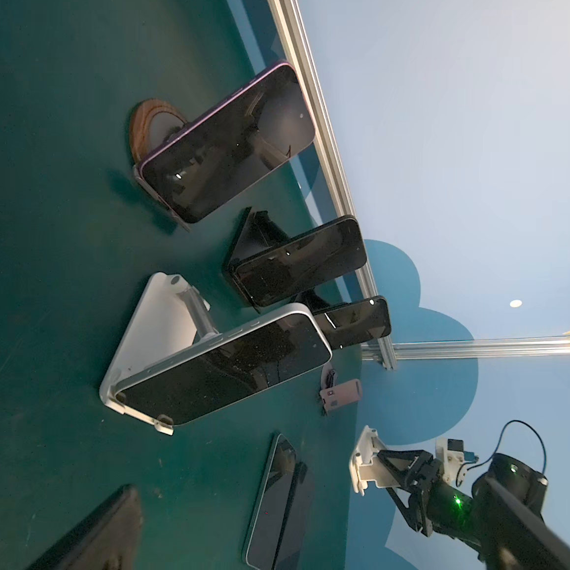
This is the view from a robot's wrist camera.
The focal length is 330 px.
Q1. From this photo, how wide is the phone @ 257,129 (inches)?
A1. About 2.6 in, judging by the image.

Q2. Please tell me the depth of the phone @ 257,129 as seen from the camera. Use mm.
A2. It's about 264 mm away.

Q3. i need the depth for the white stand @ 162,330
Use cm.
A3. Around 27.5 cm.

